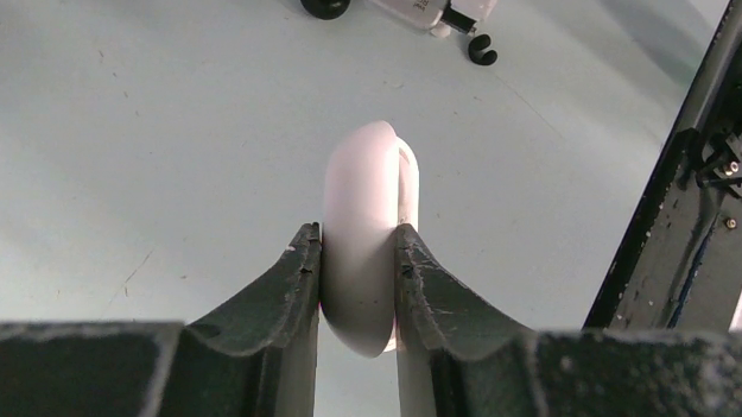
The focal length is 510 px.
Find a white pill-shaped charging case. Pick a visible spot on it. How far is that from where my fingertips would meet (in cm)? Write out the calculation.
Where the fingertips would meet: pixel (361, 237), depth: about 14.9 cm
White pill-shaped charging case: pixel (372, 176), depth: about 13.7 cm
Forward = object depth - fingertip depth = 13.7 - 14.9 = -1.2 cm
Right of the fingertips: about 0.3 cm
Down from the fingertips: about -1.8 cm
Total distance = sqrt(forward^2 + right^2 + down^2) = sqrt((-1.2)^2 + 0.3^2 + (-1.8)^2) = 2.2 cm
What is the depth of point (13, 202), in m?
0.307
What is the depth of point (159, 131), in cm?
34.2
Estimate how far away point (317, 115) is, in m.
0.381
